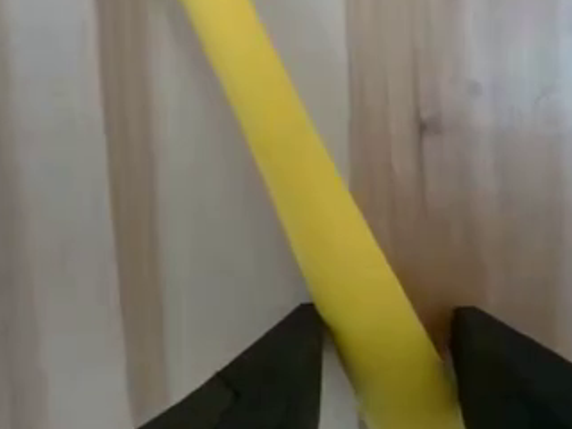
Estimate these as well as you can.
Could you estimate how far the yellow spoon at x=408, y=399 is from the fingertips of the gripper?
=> 2 cm
